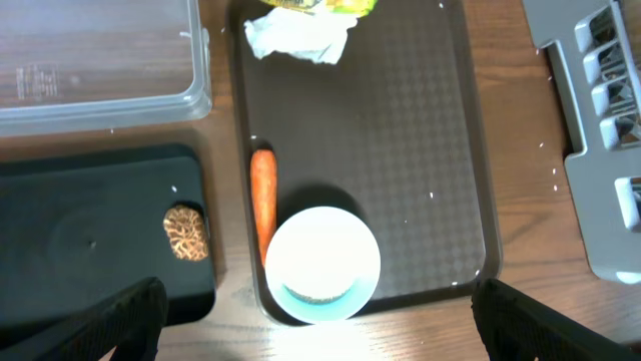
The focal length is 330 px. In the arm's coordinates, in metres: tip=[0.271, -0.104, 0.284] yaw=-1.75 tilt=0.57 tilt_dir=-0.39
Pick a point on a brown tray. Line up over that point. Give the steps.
Brown tray: pixel (368, 124)
Spot straight below the gripper: (288, 234)
Offset right in the image: about 0.096 m
Offset up in the image: about 0.133 m
Image right, in the arm's axes = (cos(yaw), sin(yaw)) = (cos(-1.75), sin(-1.75)) = (-0.178, -0.984)
Image up, in the arm's axes = (-sin(yaw), cos(yaw)) = (0.984, -0.178)
Move = offset right * image right + offset up * image up = 0.096 * (-0.178, -0.984) + 0.133 * (0.984, -0.178) = (0.114, -0.118) m
Target = tip + move = (0.271, -0.104) + (0.114, -0.118) = (0.385, -0.222) m
Distance to move = sqrt(0.114^2 + (-0.118)^2) = 0.164 m
Already lined up (within 0.02 m)? 0.164 >= 0.02, so no
